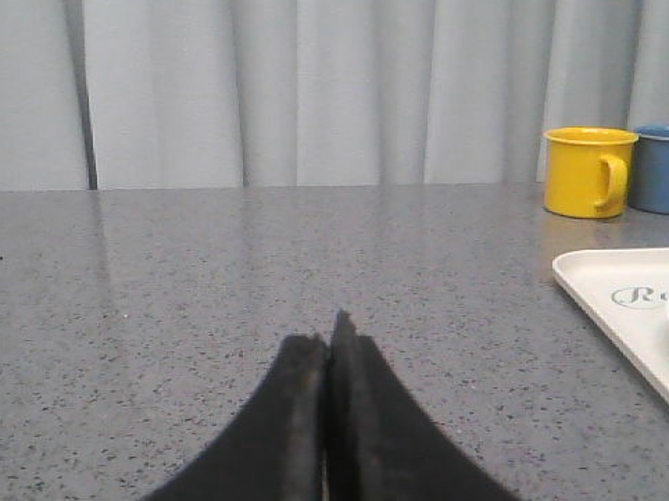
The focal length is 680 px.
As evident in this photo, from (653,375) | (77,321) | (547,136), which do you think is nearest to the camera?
(653,375)

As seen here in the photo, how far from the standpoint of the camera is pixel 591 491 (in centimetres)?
25.6

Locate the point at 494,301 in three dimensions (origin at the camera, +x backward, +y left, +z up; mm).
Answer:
(-422, -99, -32)

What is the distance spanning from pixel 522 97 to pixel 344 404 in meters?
0.661

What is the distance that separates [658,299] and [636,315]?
0.105 ft

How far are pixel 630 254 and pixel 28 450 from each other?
0.381 m

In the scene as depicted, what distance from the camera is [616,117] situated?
2.315 feet

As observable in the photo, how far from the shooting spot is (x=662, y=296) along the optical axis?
420 mm

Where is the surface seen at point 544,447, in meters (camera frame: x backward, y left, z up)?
(-0.281, -0.085, -0.080)

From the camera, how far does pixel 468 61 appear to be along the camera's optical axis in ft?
2.233

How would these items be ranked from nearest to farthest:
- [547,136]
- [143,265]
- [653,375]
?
[653,375], [143,265], [547,136]

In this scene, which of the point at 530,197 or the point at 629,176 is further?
the point at 530,197

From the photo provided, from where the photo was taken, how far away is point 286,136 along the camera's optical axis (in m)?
0.710

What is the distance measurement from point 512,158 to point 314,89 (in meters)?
0.224

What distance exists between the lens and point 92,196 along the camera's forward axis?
2.284ft

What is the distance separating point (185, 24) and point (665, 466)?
1.840ft

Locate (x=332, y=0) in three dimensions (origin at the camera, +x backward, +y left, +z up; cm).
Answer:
(-65.5, 0.2, 24.2)

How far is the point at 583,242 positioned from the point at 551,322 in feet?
0.532

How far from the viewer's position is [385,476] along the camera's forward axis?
2.92 inches

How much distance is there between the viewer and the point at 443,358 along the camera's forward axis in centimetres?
35.4

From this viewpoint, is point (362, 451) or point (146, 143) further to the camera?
point (146, 143)

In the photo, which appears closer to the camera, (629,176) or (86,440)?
(86,440)

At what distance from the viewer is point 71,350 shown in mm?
372
